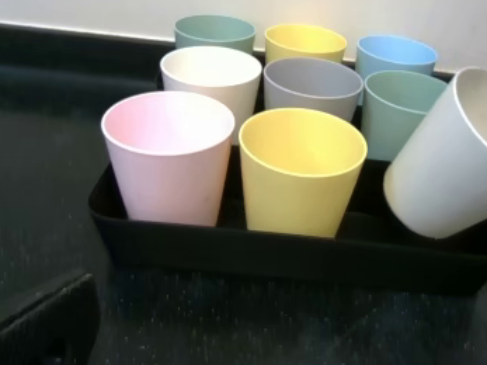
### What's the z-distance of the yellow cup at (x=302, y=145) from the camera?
0.311 meters

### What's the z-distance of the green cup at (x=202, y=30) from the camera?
0.444 meters

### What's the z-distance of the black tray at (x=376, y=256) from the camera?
0.279 meters

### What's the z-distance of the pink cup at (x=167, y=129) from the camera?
0.299 meters

